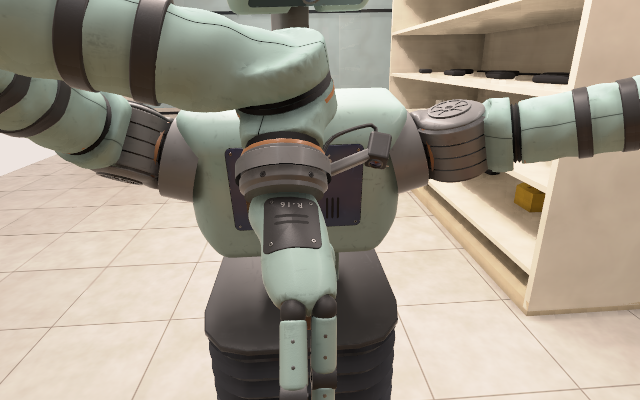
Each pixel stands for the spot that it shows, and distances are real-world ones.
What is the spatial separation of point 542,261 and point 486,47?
10.989 feet

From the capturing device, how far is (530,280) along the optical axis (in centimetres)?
187.2

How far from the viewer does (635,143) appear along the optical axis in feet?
1.404

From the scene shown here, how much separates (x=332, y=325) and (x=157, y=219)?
3.348m

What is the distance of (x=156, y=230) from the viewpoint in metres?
3.015

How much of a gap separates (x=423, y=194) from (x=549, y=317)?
169.0cm

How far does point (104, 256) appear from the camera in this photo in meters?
2.621

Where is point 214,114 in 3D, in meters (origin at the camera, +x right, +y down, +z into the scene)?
(-0.143, -0.116, 0.504)

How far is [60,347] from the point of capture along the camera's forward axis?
1.778 m

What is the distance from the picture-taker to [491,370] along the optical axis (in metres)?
1.592

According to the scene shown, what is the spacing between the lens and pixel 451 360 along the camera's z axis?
5.413ft

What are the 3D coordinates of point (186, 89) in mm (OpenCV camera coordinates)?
(-86, -71, 240)

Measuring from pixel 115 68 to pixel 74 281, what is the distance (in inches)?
102.18

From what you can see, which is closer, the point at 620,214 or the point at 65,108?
the point at 65,108

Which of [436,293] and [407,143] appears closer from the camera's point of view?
[407,143]

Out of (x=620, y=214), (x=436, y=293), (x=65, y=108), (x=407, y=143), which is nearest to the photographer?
(x=65, y=108)

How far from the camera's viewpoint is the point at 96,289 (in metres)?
2.235

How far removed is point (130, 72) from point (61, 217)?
3799 mm

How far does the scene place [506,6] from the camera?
6.741ft

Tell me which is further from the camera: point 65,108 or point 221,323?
point 221,323

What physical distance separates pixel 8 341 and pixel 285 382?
231.2 cm

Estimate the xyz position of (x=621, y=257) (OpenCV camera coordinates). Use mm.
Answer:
(1488, 284, 1833)

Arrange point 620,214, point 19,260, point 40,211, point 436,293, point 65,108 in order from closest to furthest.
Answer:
1. point 65,108
2. point 620,214
3. point 436,293
4. point 19,260
5. point 40,211
